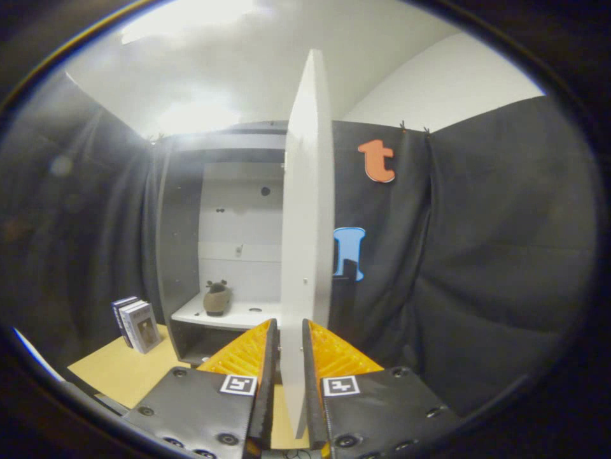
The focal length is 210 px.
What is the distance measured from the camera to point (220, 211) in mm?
793

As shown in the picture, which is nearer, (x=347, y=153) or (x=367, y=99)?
(x=347, y=153)

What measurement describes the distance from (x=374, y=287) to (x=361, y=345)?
420 mm

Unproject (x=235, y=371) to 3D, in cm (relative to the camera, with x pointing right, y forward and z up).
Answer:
(-3.2, 7.1, -7.5)

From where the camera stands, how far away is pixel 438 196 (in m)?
0.799

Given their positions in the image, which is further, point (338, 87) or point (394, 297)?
point (338, 87)

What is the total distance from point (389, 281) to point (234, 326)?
0.701 metres

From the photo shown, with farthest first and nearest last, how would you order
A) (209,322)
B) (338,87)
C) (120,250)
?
(338,87) → (120,250) → (209,322)

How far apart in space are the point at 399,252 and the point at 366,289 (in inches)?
9.65

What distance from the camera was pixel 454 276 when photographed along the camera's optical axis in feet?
2.182

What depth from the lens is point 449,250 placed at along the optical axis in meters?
0.711

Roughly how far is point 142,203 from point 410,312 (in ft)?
5.225

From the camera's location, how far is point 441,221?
0.773m

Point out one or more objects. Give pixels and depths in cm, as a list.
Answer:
- smooth white shelf (242, 315): 56.9 cm

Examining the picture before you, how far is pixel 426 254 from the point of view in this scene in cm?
84.2

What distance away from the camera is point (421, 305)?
81.9 centimetres

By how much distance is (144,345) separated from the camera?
1.752 ft

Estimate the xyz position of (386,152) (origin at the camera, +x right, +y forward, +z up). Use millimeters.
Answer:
(376, 857, 413)
